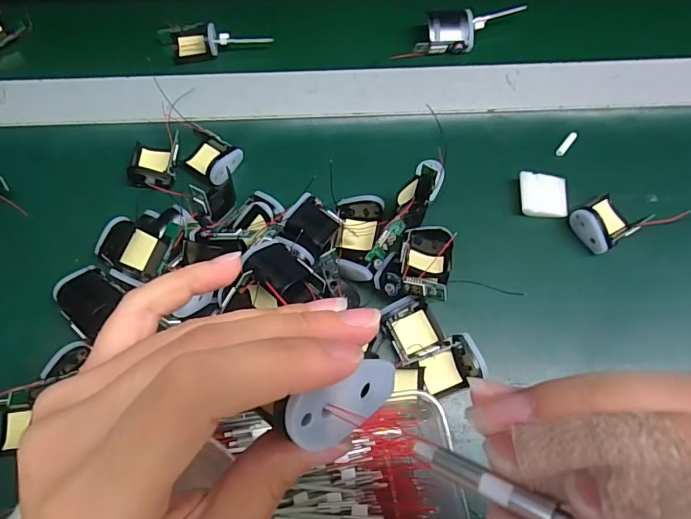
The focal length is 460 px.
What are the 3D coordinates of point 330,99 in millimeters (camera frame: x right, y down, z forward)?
(-14, -138, 405)

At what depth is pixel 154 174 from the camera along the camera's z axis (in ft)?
1.19

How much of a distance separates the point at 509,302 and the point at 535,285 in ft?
0.08

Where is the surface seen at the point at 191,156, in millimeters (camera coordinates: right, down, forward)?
(-130, -86, 381)

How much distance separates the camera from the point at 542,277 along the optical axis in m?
0.36

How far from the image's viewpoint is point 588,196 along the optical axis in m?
0.38

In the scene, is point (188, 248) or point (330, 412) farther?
point (188, 248)

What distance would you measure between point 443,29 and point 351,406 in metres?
0.40

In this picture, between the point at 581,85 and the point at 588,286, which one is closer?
the point at 588,286

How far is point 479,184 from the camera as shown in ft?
1.24

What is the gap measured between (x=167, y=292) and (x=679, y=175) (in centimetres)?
41.8

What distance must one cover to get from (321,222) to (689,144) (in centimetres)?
31.4

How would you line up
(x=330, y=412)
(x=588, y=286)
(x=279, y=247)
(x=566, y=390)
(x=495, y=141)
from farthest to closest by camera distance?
(x=495, y=141), (x=588, y=286), (x=279, y=247), (x=330, y=412), (x=566, y=390)

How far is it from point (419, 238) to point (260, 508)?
25.6 centimetres

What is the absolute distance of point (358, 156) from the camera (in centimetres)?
39.0

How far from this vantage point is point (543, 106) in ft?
1.35

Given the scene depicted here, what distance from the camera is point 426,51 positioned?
432 mm

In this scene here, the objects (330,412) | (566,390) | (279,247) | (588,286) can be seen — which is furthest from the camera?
(588,286)

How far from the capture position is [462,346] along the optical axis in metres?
0.31

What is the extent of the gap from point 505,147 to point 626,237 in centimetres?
11.4

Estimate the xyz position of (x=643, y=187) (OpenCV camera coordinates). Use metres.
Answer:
(0.236, -0.057, 0.387)

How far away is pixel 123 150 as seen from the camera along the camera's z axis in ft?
1.24

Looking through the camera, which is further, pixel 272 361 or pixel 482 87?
pixel 482 87
